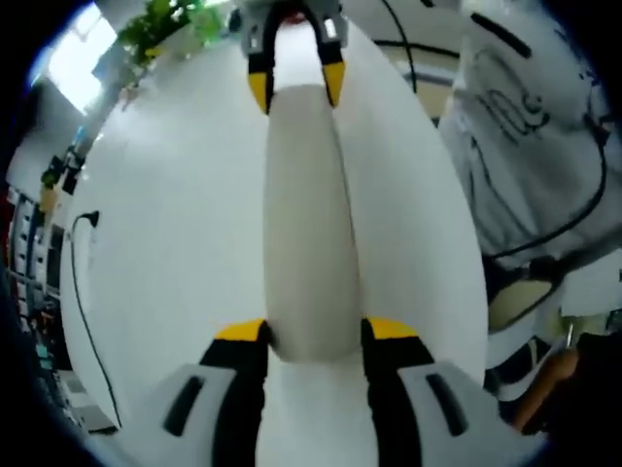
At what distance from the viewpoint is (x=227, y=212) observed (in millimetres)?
174

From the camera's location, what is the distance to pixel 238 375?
0.195ft

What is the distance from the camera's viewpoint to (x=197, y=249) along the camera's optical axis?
0.169 meters

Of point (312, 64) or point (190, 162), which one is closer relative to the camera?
point (190, 162)

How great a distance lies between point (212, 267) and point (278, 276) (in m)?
0.090

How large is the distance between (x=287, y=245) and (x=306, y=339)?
5.2 cm

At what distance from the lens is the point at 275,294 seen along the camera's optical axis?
0.108m

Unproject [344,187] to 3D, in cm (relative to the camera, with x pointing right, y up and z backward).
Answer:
(1.8, 2.9, -13.0)

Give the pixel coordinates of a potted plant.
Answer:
(160,24)

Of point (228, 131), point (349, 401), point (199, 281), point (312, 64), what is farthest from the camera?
point (312, 64)

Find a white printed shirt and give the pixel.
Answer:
(525, 146)

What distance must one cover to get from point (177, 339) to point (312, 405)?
142 millimetres

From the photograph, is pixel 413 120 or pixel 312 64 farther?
pixel 312 64

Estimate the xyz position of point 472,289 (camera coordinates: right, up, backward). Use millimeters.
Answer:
(128, -48, -126)

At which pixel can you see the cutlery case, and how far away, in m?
(303,214), 0.113 m

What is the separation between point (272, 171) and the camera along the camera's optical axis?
0.126 meters

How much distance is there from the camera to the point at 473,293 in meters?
0.125

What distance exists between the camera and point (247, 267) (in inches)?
6.19

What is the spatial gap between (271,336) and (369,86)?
276 mm

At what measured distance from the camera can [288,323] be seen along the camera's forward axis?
0.331 ft
